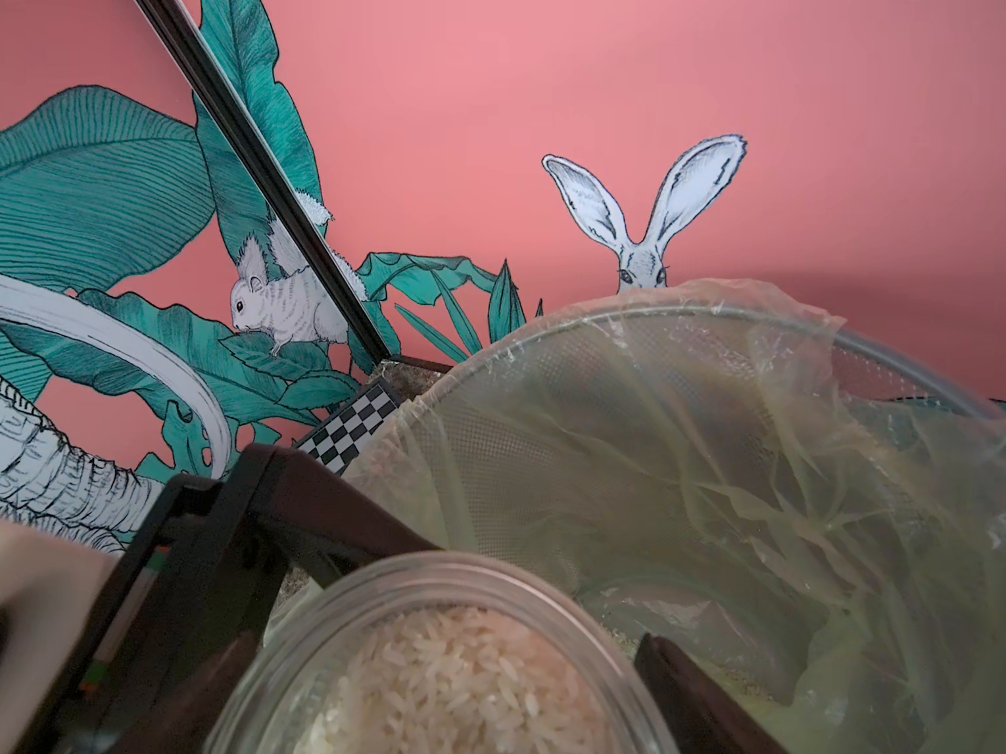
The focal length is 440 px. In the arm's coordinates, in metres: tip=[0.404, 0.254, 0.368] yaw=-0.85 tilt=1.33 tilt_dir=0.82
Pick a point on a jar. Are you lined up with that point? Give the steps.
Jar: at (273, 708)
Going straight down, the gripper lands at: (443, 657)
Error right in the picture ≈ -0.020 m
Error up in the picture ≈ -0.013 m
Picture right, in the arm's axes = (cos(yaw), sin(yaw)) = (cos(-0.85), sin(-0.85)) = (0.660, -0.751)
Picture up, in the arm's axes = (-sin(yaw), cos(yaw)) = (0.751, 0.660)
Move = error right × picture right + error up × picture up = -0.020 × (0.660, -0.751) + (-0.013) × (0.751, 0.660) = (-0.023, 0.006) m
Goal = tip + move = (0.404, 0.254) + (-0.023, 0.006) = (0.381, 0.260) m
Distance to move = √((-0.023)² + 0.006²) = 0.024 m
Lined up (within 0.02 m)? 0.024 ≥ 0.02, so no
